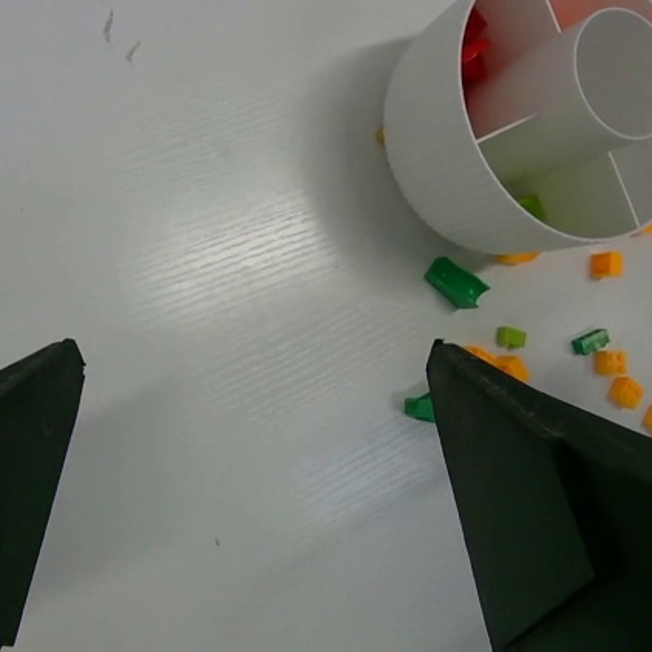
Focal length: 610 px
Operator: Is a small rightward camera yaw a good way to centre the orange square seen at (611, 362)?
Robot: Yes
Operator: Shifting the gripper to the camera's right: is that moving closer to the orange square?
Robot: Yes
